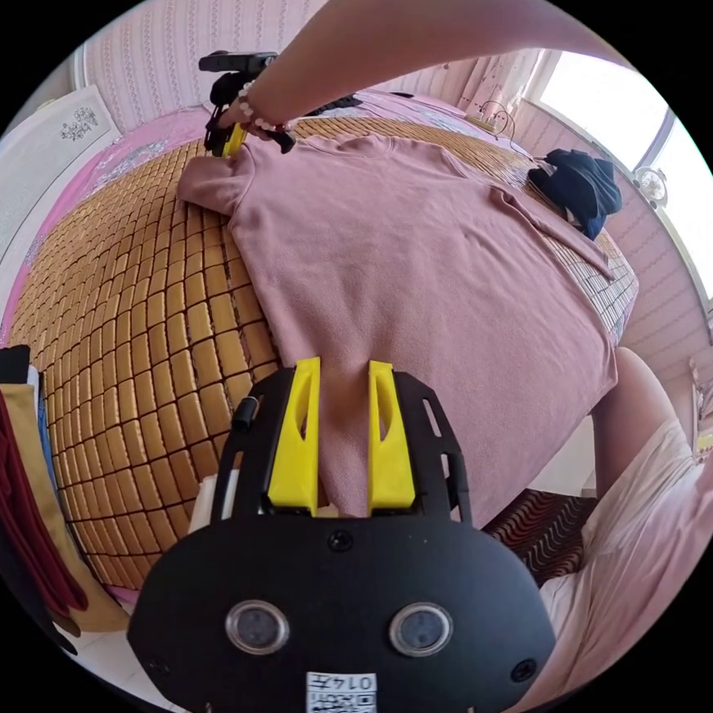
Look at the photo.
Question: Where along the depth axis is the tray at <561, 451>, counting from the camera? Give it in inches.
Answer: Not in the image.

